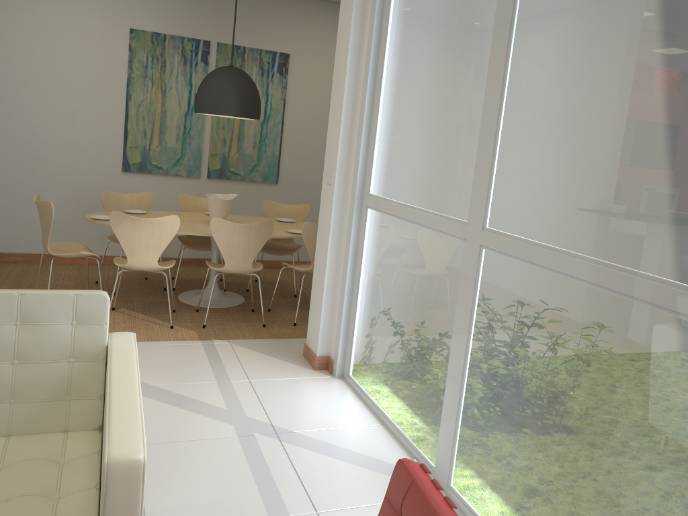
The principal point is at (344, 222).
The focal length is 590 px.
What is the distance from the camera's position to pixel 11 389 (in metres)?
2.08

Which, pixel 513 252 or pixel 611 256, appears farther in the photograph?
pixel 513 252

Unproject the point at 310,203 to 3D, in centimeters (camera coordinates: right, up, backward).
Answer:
(-40, 24, -724)

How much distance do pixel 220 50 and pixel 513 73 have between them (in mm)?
4740

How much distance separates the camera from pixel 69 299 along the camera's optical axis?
219cm

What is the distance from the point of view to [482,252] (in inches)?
104

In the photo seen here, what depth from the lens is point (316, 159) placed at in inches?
283

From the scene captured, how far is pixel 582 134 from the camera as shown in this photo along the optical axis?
6.92 ft

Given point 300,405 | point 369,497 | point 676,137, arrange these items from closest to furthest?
point 676,137 → point 369,497 → point 300,405

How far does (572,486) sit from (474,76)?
1.75 m

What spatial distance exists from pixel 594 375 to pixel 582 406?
0.40ft

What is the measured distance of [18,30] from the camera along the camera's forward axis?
5.87m

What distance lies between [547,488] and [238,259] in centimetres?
314

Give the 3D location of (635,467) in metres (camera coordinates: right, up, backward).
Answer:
(0.90, -0.75, -1.83)

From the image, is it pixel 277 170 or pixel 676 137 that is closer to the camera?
pixel 676 137

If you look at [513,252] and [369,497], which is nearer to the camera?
[513,252]

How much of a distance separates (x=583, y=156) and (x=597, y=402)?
84 cm

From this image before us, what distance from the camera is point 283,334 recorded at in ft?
15.8

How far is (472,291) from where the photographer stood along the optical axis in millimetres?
2669

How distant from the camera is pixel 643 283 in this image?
182cm

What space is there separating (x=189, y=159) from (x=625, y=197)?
17.8 ft

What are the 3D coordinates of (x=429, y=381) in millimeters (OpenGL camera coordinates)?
(433, -800, -3004)

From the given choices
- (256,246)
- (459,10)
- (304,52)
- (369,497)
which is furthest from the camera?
(304,52)
